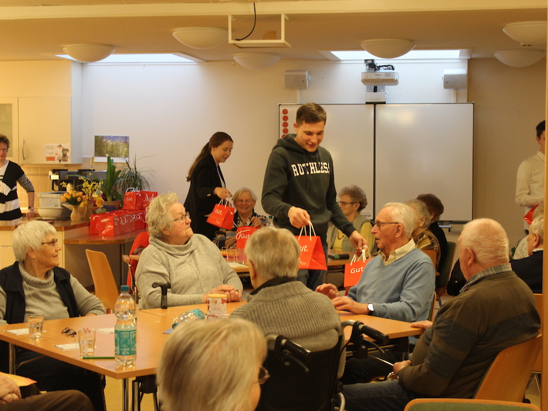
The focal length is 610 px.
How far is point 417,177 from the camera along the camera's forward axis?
7.60 metres

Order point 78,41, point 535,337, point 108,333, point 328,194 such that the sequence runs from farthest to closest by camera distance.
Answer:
point 78,41 → point 328,194 → point 108,333 → point 535,337

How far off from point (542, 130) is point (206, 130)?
4390 mm

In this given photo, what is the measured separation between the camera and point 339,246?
5568mm

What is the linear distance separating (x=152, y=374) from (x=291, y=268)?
67 cm

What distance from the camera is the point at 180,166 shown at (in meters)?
8.28

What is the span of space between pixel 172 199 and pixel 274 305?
168 centimetres

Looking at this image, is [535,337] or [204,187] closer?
[535,337]

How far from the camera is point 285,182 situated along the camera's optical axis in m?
3.41

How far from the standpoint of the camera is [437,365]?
2.26m

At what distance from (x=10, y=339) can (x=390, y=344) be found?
5.46 ft

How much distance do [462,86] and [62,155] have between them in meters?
5.18

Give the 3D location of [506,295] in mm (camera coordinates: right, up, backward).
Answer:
(858, -334, -2247)

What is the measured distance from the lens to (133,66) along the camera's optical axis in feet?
27.1

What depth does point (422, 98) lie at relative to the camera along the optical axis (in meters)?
7.76

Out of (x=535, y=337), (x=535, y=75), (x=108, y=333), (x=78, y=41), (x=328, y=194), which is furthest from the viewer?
(x=535, y=75)

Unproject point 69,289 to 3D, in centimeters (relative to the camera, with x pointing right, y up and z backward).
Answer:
(-109, -45, -323)

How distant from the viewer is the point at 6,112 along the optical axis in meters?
8.04

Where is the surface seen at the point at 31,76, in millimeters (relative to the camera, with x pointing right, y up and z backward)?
(-3189, 1690, -7974)

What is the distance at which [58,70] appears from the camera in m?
7.98

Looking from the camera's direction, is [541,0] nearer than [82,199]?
Yes

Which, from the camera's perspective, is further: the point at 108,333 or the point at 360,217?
the point at 360,217

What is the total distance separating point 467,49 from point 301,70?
80.9 inches
